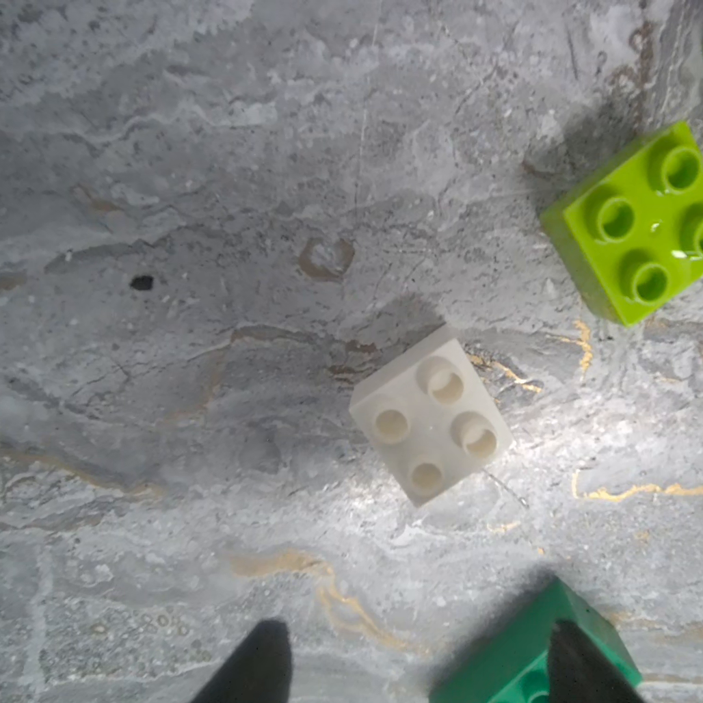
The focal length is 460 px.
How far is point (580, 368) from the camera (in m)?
0.14
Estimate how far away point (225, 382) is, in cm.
13.2
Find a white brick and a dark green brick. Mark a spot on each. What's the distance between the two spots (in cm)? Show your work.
White brick: pixel (430, 416), depth ≈ 11.5 cm
Dark green brick: pixel (502, 698), depth ≈ 14.3 cm
Gap in the image plane ≈ 8.7 cm
Depth gap = 14.3 − 11.5 = 2.8 cm
Straight-line distance = √(gap in the image plane² + depth gap²) = √(8.7² + 2.8²) = 9.1 cm
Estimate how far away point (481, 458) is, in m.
0.12
